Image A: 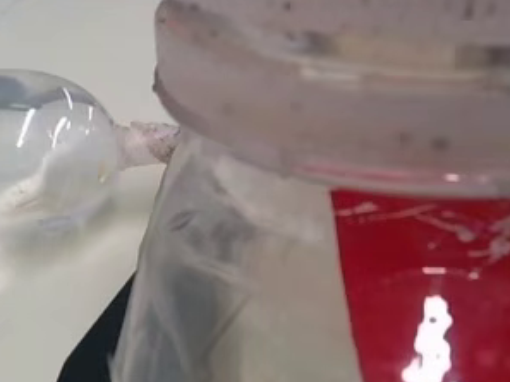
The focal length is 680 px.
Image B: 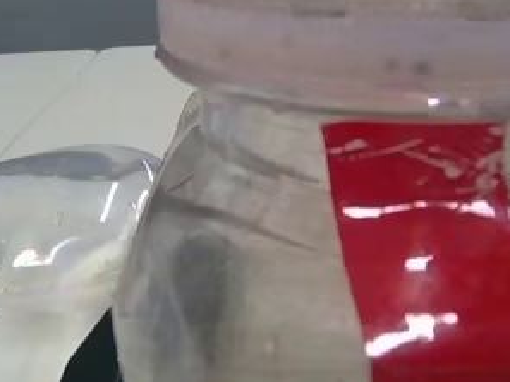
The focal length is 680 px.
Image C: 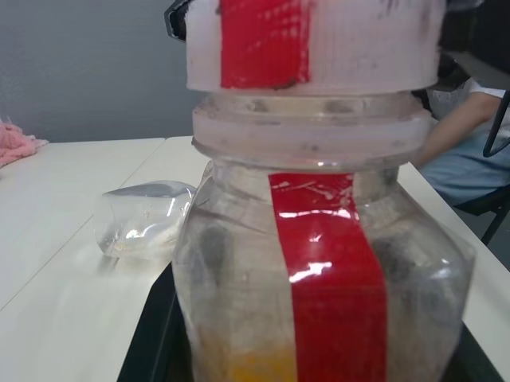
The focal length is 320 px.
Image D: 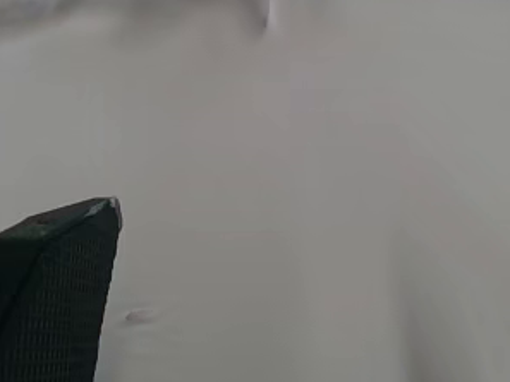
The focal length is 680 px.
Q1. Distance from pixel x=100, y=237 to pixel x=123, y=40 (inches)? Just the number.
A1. 8.5

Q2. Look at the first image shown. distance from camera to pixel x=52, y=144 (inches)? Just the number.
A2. 10.4

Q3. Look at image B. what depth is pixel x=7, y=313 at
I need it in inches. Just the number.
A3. 11.7

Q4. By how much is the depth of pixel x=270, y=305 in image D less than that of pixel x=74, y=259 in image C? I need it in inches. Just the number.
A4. 4.4

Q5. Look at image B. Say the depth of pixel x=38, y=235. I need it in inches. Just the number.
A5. 11.1

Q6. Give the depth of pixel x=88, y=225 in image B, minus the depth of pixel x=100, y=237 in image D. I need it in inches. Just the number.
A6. 7.2

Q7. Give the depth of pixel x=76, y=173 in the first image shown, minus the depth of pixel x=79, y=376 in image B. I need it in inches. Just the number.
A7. 7.8

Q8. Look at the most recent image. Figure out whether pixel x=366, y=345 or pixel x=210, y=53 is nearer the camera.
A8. pixel x=366, y=345

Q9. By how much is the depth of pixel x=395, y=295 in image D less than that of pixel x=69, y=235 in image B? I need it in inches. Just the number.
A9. 3.5

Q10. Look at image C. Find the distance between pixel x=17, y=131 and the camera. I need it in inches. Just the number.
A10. 26.0

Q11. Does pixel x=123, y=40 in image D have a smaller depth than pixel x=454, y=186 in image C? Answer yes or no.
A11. yes

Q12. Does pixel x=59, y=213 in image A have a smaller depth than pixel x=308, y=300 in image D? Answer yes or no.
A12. no

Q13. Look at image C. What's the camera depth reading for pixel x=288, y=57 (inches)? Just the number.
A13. 2.6

